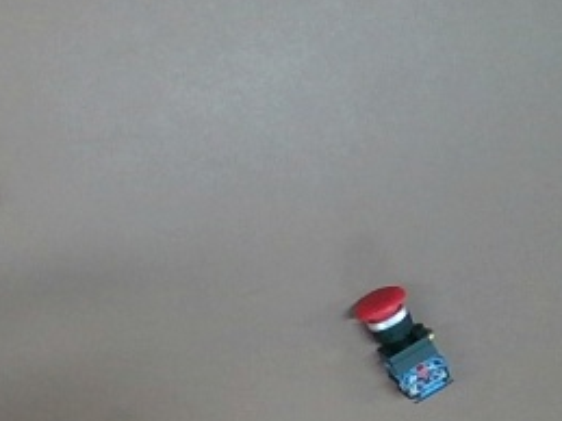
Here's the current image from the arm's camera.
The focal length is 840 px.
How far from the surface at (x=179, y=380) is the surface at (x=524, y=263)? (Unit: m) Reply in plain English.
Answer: The straight-line distance between the surface at (x=524, y=263) and the surface at (x=179, y=380) is 0.260 m.
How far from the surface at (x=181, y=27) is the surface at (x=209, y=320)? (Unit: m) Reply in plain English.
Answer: The straight-line distance between the surface at (x=209, y=320) and the surface at (x=181, y=27) is 0.206 m.
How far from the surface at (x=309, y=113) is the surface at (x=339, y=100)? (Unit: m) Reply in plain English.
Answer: The straight-line distance between the surface at (x=339, y=100) and the surface at (x=309, y=113) is 0.023 m.
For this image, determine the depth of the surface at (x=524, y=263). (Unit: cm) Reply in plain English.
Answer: The depth of the surface at (x=524, y=263) is 63.9 cm.
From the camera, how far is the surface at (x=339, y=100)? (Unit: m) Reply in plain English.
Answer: Seen from the camera, the surface at (x=339, y=100) lies at a depth of 0.610 m.
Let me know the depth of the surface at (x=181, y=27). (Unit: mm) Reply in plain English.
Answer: The depth of the surface at (x=181, y=27) is 589 mm.
